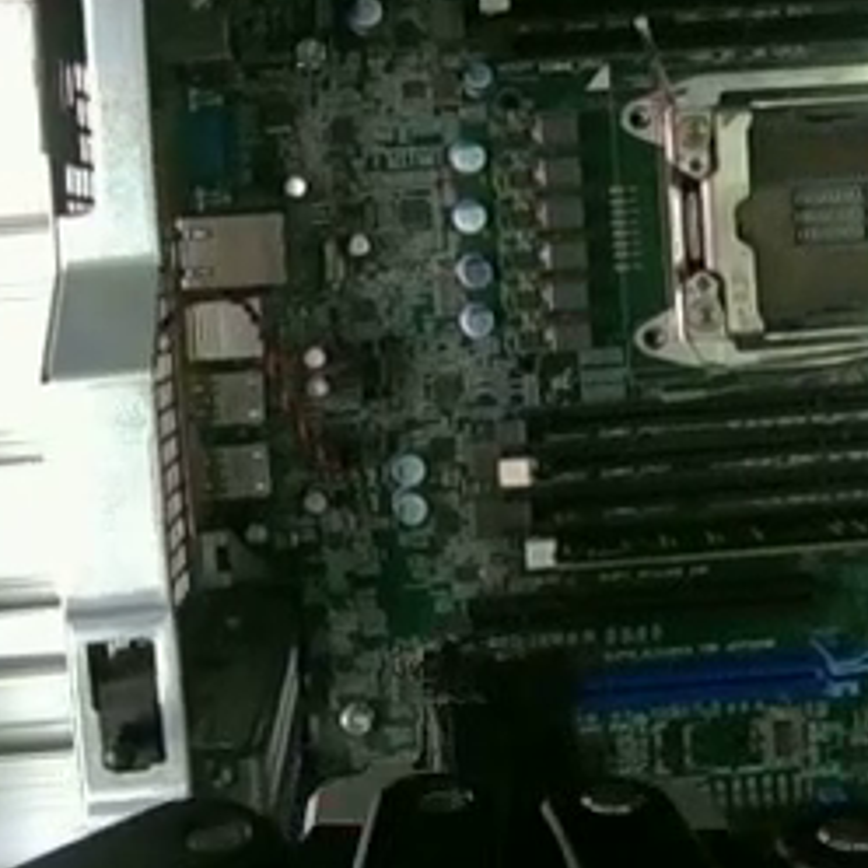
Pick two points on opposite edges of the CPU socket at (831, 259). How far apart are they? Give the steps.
Actual span: about 7.4 cm
Edge pixels: (820, 69), (838, 363)
Span in the image = sqrt((838 - 820)^2 + (363 - 69)^2) = 295 px
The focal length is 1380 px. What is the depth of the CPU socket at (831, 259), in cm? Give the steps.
Depth = focal length * actual span / span in the image = 1380 * 7.4 / 295 = 34.6 cm
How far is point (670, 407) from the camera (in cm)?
34.8
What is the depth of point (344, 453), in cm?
34.8
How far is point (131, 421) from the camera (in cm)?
20.1
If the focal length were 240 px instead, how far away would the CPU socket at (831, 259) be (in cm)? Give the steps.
Depth = focal length * actual span / span in the image = 240 * 7.4 / 295 = 6.0 cm
